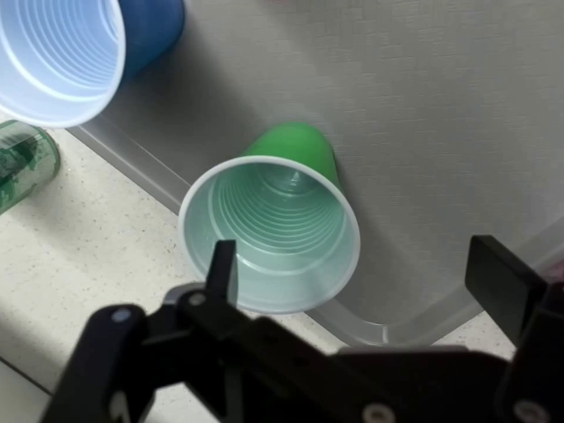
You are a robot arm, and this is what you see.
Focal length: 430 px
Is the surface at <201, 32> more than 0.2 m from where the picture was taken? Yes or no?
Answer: yes
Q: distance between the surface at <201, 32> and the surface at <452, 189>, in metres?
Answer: 0.209 m
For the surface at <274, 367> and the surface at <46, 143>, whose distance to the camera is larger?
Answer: the surface at <46, 143>
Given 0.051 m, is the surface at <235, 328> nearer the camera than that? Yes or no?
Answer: no
